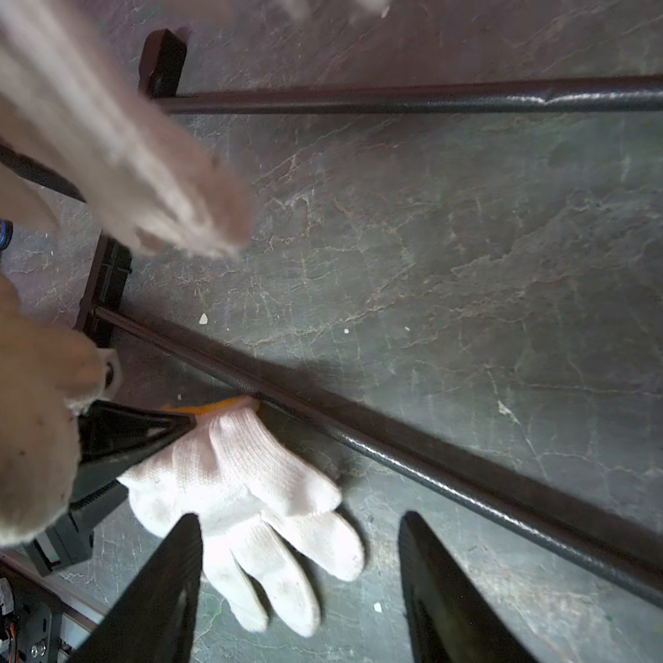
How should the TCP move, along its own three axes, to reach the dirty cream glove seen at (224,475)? Left 42 millimetres; down 76 millimetres; forward 89 millimetres.
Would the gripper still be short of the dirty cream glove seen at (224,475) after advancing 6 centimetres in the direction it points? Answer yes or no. Yes.
